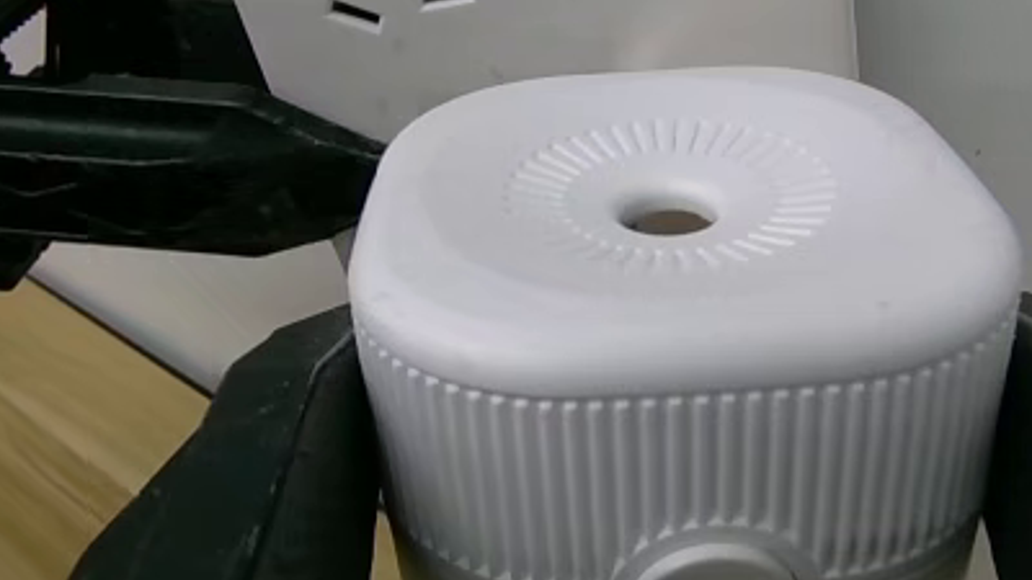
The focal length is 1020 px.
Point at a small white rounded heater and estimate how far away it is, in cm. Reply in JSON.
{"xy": [687, 349], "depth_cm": 7.0}
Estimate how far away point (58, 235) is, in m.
0.146
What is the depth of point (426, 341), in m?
0.072
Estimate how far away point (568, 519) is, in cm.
7.4
